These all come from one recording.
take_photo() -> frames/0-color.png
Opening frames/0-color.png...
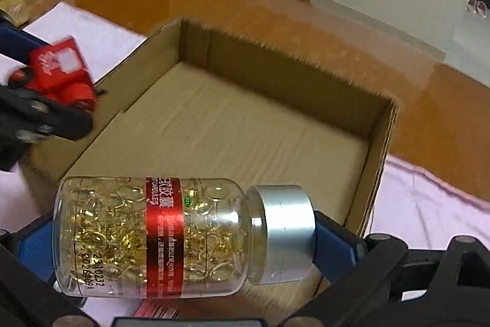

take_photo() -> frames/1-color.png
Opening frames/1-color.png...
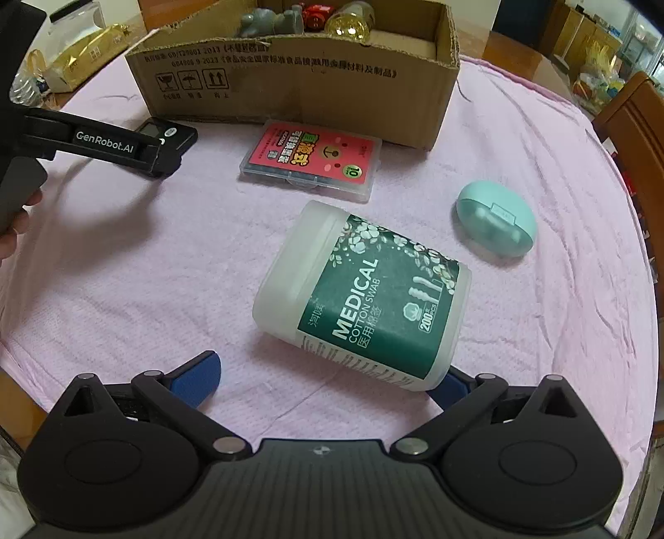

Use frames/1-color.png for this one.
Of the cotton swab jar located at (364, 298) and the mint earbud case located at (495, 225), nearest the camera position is the cotton swab jar.
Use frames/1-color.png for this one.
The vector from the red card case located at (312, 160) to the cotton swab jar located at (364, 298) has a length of 113 millimetres.
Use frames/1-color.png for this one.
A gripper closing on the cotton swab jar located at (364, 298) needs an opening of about 80 millimetres.
